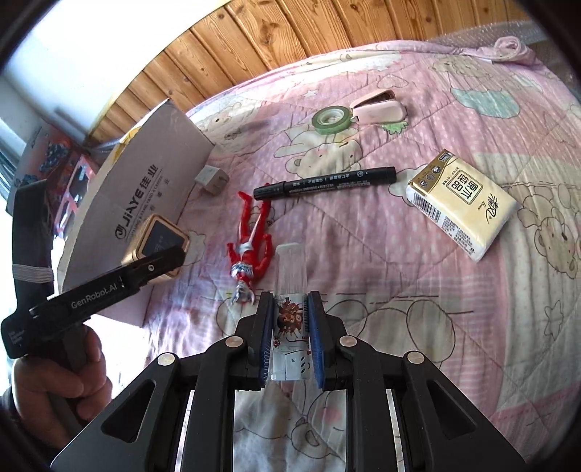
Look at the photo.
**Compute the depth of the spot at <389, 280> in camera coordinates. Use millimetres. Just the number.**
141

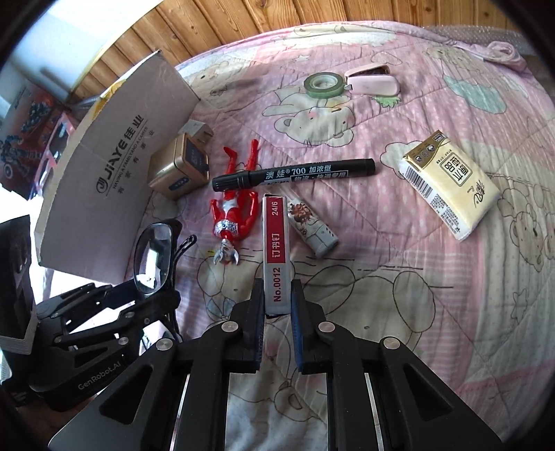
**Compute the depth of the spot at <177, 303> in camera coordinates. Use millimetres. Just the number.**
154

